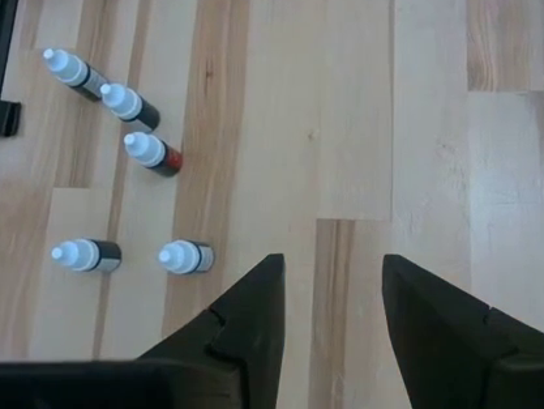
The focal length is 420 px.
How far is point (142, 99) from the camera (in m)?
0.258
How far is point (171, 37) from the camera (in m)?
0.290
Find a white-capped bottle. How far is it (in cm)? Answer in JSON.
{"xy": [81, 254], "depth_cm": 23.1}
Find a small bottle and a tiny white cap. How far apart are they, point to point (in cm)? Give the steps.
Small bottle: pixel (185, 258), depth ≈ 22.0 cm
Tiny white cap: pixel (123, 101), depth ≈ 24.0 cm
Difference in the image plane ≈ 9.5 cm
Depth difference = 24.0 − 22.0 = 2.0 cm
Straight-line distance = √(difference in the image plane² + depth difference²) = √(9.5² + 2.0²) = 9.7 cm
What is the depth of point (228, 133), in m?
0.271
